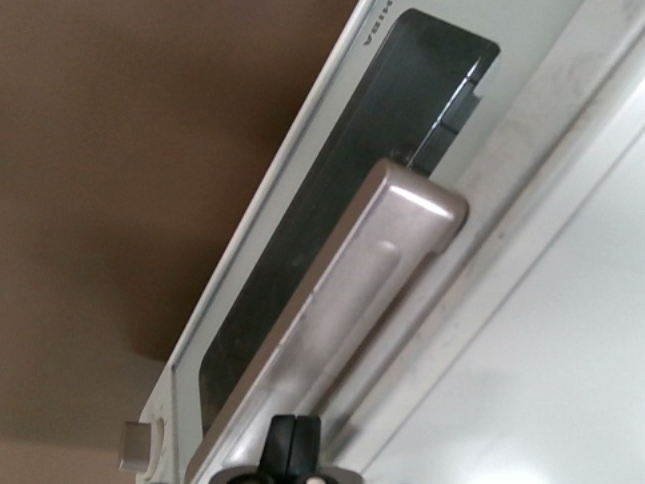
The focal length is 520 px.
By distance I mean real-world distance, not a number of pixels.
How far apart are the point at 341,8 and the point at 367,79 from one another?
0.072 meters

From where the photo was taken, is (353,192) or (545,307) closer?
(545,307)

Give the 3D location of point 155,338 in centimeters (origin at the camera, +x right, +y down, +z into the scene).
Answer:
(-12.1, 7.0, 37.1)

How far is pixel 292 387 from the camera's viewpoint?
160 mm

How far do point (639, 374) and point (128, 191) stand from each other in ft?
0.896

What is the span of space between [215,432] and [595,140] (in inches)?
5.69

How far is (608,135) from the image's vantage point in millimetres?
118

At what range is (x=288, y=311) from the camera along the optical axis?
0.508 ft

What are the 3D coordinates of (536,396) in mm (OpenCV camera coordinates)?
(70, 51, 164)

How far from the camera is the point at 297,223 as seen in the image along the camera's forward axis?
0.247 m

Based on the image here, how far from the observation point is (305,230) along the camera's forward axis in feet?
0.770

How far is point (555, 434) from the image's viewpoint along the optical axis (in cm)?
18.1

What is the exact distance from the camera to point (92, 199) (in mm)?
305

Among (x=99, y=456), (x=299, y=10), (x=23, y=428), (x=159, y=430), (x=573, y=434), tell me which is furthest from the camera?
(x=99, y=456)

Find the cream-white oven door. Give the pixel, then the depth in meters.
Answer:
[304,207], 0.247 meters

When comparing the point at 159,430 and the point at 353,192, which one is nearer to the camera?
the point at 353,192

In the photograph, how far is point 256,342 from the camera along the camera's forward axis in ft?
0.783

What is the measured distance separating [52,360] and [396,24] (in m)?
0.313
